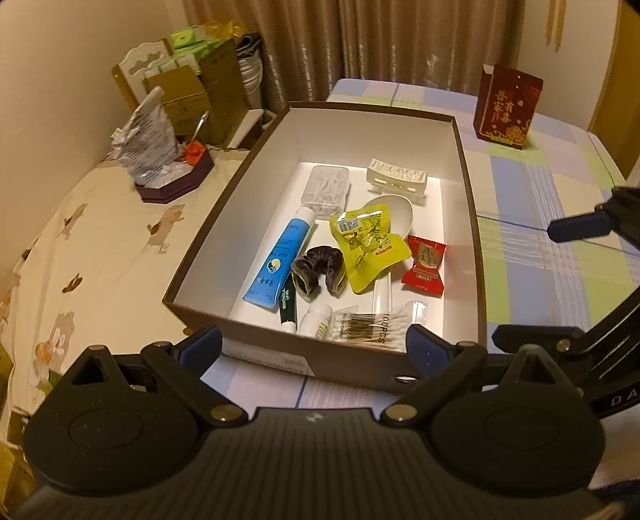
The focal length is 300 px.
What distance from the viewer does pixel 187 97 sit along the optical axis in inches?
36.68

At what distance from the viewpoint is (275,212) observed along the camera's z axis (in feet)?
1.404

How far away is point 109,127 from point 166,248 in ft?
3.302

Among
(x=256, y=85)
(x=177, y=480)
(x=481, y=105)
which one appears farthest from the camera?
(x=256, y=85)

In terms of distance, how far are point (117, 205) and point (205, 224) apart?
3.133ft

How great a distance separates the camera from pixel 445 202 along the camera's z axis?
380 mm

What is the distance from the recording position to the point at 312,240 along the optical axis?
15.50 inches

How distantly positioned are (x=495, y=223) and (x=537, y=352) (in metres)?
0.371

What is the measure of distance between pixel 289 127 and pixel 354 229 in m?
0.192

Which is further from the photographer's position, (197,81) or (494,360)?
(197,81)

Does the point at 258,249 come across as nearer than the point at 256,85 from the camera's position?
Yes

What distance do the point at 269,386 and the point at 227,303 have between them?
107 millimetres

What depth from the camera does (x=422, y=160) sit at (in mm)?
420

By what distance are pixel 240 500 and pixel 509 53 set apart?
1800 mm

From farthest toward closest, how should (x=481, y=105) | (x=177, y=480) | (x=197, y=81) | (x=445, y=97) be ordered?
(x=197, y=81), (x=445, y=97), (x=481, y=105), (x=177, y=480)

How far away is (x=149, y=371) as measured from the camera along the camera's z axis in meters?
0.077

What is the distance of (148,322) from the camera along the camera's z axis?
65.5 cm

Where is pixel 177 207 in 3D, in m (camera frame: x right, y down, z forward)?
(-0.448, -0.155, 0.891)

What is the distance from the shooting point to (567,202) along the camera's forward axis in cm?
39.2

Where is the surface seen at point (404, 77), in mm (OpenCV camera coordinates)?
(492, -982, 1385)

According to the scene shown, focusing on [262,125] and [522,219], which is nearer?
[522,219]

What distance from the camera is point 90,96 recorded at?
3.289 feet

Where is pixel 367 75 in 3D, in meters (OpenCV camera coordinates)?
(0.286, -0.988, 1.408)
